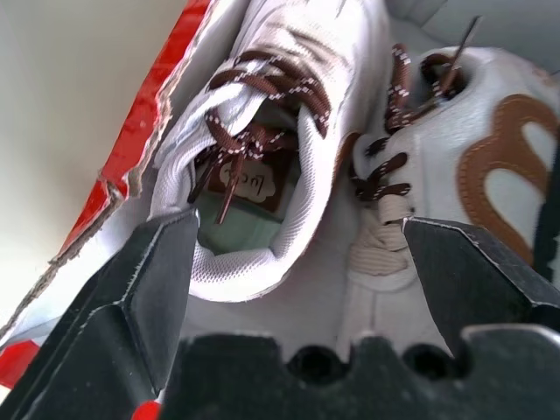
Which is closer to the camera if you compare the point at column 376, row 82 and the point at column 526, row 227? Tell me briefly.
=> The point at column 526, row 227 is in front.
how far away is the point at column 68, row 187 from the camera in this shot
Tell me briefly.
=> Around 163 mm.
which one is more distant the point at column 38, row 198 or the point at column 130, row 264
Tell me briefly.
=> The point at column 38, row 198 is more distant.
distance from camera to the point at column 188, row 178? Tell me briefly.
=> The depth is 109 mm.
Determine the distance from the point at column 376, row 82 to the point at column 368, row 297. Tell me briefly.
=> I get 92 mm.
